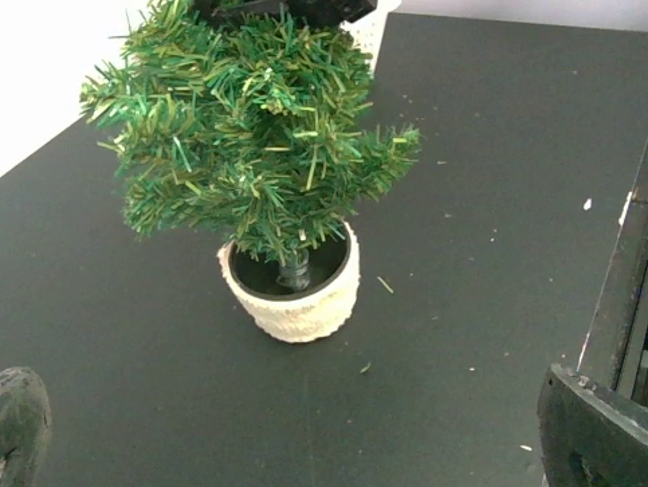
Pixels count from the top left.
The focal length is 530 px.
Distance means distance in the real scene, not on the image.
Q: How far would I have to move to get from pixel (415, 228) to pixel (503, 455) in a straight line? Round it. Spell it out.
A: Twenty-one centimetres.
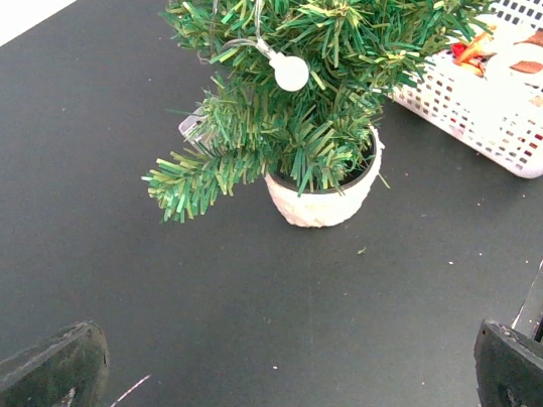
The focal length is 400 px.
Q: How far would I have to move to get from pixel (92, 131) to pixel (231, 369) in a straight line? Round it. Spell it out.
A: Thirty-one centimetres.
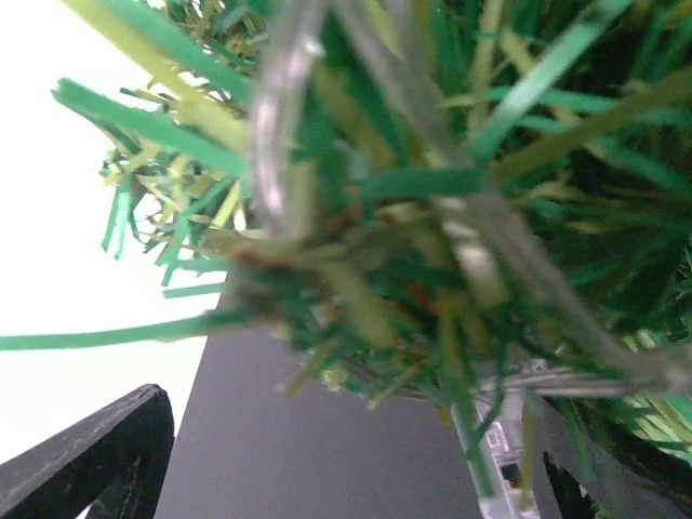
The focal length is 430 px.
Q: How far would I have to move to get from pixel (55, 424) to pixel (60, 327) in a straight line? Round it. Spell it out.
A: Eleven centimetres.
